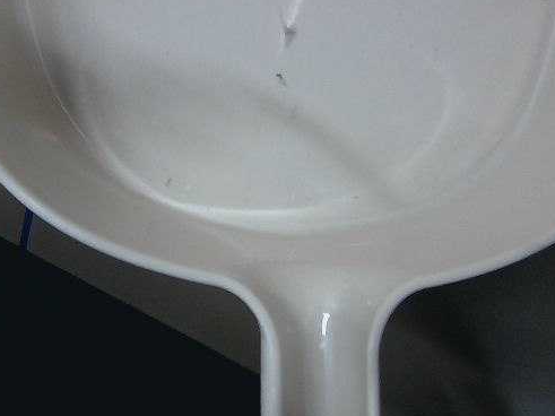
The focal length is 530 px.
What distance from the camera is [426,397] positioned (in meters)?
0.603

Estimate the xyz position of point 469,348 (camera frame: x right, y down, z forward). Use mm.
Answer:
(199, 146, 544)

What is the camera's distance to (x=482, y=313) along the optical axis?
20.29 inches

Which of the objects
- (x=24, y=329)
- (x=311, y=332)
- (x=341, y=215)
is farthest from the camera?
(x=24, y=329)

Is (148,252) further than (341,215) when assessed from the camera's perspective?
No

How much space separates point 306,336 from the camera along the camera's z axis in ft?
0.441

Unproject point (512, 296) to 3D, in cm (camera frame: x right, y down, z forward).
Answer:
(22.1, 8.4, 49.5)

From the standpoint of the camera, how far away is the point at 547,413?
0.565 metres

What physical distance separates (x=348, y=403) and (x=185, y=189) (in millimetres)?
87

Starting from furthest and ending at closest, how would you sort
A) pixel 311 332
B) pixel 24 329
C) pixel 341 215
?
pixel 24 329
pixel 341 215
pixel 311 332

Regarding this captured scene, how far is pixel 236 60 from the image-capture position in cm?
17.9

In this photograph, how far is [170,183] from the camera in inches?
6.97

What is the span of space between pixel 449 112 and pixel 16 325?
0.585m

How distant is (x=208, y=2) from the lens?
0.179 m

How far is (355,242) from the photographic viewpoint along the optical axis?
0.543 ft

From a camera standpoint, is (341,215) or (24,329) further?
(24,329)

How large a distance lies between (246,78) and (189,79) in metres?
0.020

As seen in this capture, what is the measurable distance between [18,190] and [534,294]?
1.548 feet

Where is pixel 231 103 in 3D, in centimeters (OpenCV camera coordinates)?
(-1.6, -3.6, 17.9)

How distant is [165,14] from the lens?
179 mm

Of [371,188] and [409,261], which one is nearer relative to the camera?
[409,261]

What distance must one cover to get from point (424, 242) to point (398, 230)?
0.011m

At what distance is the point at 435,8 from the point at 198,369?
1.833 ft
